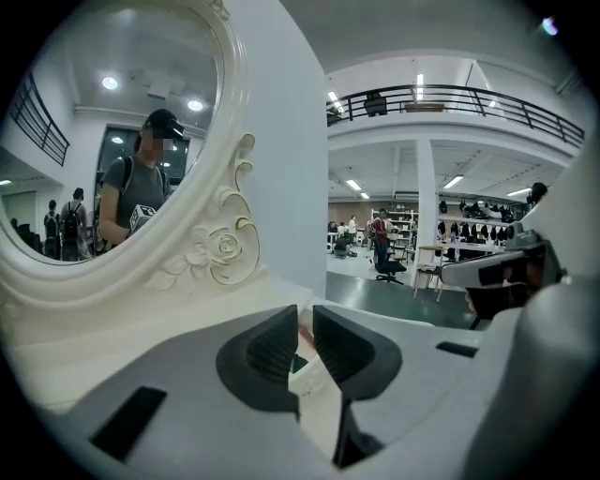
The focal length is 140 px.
- I want the one farther from the camera, point (411, 304) or point (355, 217). Answer in a sentence.
- Point (355, 217) lies farther out.
- Is it point (343, 278) or point (202, 322) that's farther from the camera? Answer in a sentence.
- That's point (343, 278).
- How much distance separates the camera from point (429, 206)? Answer in a sentence.
- I'd estimate 1.6 meters.
- Does point (429, 232) lie beyond 0.7 meters of the camera?
- yes
- Please tell me the depth of point (266, 261) as seen from the camera. Tell me briefly.
- About 0.4 meters from the camera.
- Please compute the straight-line distance between point (429, 206) and point (202, 322). Answer in a sentence.
- It's about 2.5 meters.
